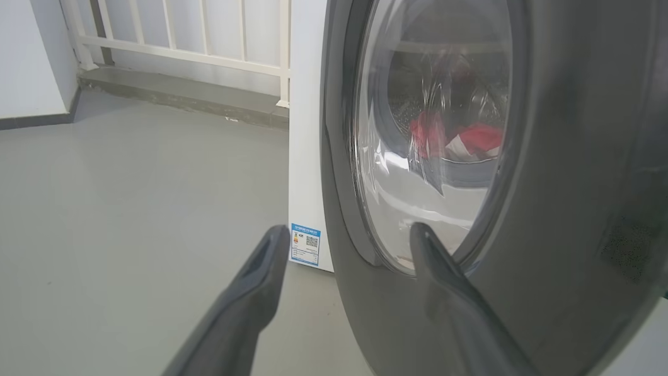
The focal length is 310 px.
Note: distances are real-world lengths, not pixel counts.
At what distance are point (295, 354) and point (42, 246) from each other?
66.4 cm

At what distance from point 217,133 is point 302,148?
84.4 cm

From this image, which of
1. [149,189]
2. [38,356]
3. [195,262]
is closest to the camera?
[38,356]

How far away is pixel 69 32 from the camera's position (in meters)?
1.33

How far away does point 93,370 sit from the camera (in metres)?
0.52

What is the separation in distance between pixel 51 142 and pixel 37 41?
0.39 metres

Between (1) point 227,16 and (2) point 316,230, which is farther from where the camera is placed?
(1) point 227,16

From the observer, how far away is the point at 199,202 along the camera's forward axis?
905 mm

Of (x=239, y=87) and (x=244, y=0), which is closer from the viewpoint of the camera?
(x=244, y=0)

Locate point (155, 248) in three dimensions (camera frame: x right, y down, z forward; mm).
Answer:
(-426, 146, 757)

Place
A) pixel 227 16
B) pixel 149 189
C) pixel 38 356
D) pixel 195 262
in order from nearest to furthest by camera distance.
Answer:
pixel 38 356 → pixel 195 262 → pixel 149 189 → pixel 227 16

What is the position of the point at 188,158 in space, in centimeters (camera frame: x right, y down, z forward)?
(-51.0, -10.3, 110.6)

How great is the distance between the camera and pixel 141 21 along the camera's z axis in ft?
4.20

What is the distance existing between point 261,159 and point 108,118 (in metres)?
0.77

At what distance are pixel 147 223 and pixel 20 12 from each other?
1022mm

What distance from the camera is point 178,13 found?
123.0 cm

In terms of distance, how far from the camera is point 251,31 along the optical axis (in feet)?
3.88

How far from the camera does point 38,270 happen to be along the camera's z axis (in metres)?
0.68

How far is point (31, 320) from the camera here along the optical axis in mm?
583

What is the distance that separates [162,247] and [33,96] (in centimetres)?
104.7

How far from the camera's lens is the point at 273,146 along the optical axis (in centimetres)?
120.3

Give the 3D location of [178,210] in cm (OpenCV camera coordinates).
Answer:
(-43.1, 6.2, 87.4)

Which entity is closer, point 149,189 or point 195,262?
point 195,262
